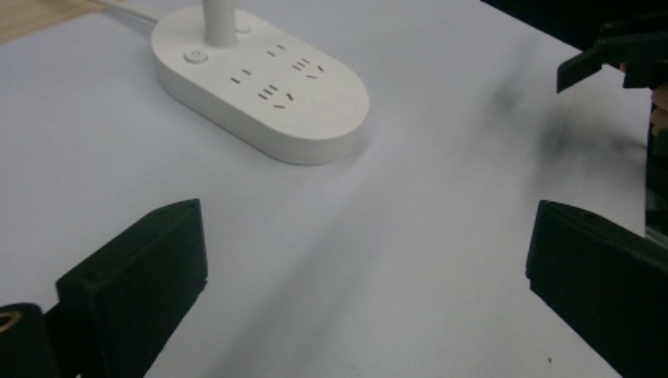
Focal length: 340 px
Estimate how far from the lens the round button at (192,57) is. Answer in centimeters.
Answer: 24.7 centimeters
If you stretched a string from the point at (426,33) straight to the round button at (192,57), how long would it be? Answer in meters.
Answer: 0.275 meters
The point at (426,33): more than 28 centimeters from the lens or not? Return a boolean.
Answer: true
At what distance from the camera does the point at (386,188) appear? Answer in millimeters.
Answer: 265 millimeters
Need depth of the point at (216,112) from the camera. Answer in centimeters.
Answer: 24.8 centimeters
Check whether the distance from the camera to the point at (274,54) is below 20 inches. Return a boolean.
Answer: true
